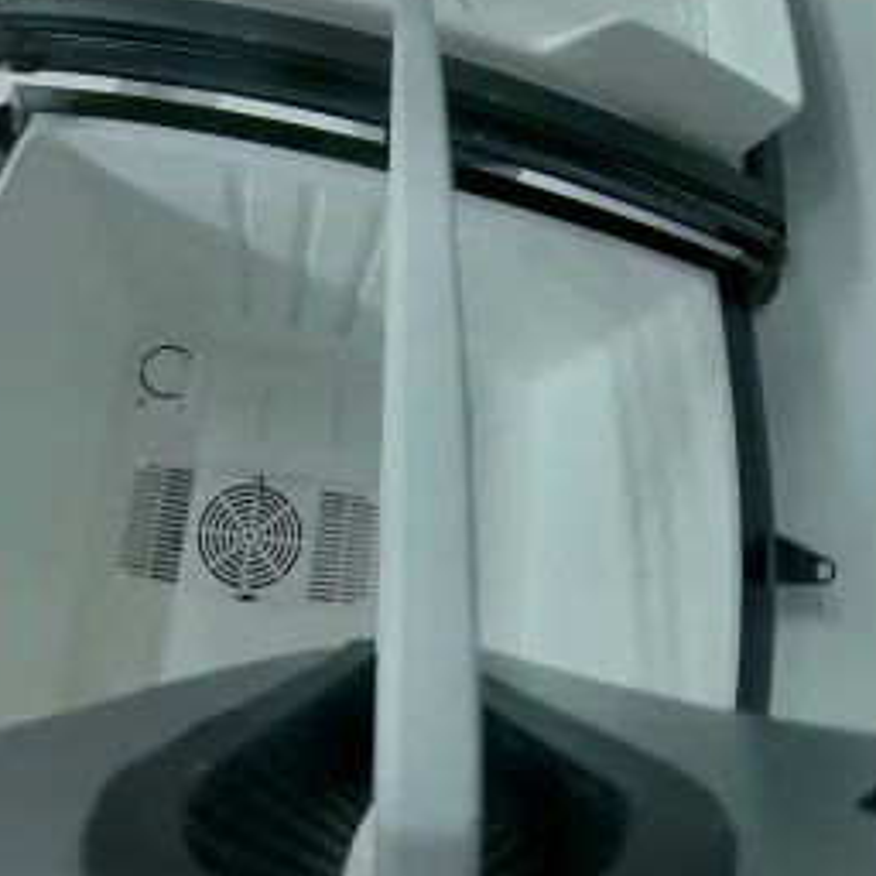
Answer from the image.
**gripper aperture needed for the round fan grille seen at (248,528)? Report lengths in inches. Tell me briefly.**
The real-world width of the round fan grille seen at (248,528) is close to 3.1 in.

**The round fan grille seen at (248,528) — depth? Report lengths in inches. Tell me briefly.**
The round fan grille seen at (248,528) lies at roughly 15.2 in from the camera.

